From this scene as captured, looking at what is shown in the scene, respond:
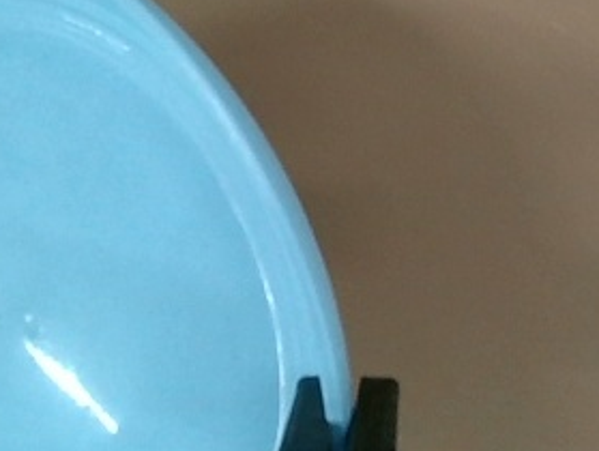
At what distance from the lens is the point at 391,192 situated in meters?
0.287

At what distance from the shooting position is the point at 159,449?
19.3 cm

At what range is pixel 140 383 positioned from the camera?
189mm

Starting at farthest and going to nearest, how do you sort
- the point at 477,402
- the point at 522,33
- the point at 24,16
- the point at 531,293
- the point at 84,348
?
the point at 477,402
the point at 531,293
the point at 522,33
the point at 84,348
the point at 24,16

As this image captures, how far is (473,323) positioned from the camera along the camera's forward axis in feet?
0.974

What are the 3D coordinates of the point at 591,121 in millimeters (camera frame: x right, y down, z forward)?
(95, -34, 261)

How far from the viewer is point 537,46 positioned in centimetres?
25.7

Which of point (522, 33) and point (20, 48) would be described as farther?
point (522, 33)

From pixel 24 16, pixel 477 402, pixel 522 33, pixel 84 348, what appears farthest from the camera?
pixel 477 402

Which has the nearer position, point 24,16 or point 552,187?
point 24,16

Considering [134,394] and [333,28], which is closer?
[134,394]

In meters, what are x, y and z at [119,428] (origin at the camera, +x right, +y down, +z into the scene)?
(-0.039, 0.044, 0.195)

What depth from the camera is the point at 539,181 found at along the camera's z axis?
27.2 centimetres

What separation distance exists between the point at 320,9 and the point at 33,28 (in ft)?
0.421

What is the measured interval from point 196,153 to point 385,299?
153 millimetres

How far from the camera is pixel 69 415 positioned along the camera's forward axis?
0.197 metres

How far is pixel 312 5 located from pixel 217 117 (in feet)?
0.439

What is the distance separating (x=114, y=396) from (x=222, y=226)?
50mm

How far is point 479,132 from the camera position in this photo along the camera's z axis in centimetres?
27.1

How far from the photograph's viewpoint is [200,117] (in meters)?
0.156

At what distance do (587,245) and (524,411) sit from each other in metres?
0.068

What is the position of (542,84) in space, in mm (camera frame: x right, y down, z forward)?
(79, -46, 260)

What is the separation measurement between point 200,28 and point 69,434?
0.471ft
